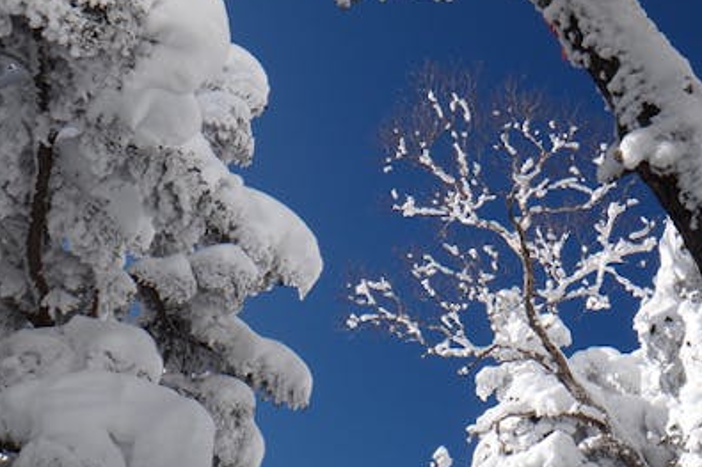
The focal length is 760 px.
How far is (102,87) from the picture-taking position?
5.42 metres

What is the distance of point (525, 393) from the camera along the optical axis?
42.0 feet

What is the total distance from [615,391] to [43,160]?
12.2m

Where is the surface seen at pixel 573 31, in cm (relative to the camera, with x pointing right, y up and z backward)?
(100, 91, -337)

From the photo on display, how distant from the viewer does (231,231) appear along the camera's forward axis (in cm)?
704

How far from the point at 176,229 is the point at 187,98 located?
3.55ft

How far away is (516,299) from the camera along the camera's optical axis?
507 inches

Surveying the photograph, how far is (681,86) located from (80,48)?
372cm

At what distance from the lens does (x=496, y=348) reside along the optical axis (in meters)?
11.7

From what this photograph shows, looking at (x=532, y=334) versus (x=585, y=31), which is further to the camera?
(x=532, y=334)

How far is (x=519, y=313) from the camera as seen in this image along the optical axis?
13269 mm

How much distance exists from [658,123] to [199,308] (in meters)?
4.85

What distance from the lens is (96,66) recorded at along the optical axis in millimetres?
5342

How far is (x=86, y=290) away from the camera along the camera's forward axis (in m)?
6.18

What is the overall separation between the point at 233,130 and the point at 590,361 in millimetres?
10343

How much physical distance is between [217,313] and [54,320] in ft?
4.62

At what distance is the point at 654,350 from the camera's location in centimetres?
1169

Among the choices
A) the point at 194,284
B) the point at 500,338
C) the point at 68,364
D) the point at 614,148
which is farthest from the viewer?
the point at 500,338

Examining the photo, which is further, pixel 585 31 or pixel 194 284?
pixel 194 284

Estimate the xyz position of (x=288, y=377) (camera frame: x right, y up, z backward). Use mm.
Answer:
(-564, -1315, -7035)

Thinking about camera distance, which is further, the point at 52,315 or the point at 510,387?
the point at 510,387

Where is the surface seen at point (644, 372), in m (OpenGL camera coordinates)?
(5.24, -2.48, -13.47)

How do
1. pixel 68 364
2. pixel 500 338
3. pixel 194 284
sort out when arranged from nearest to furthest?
1. pixel 68 364
2. pixel 194 284
3. pixel 500 338
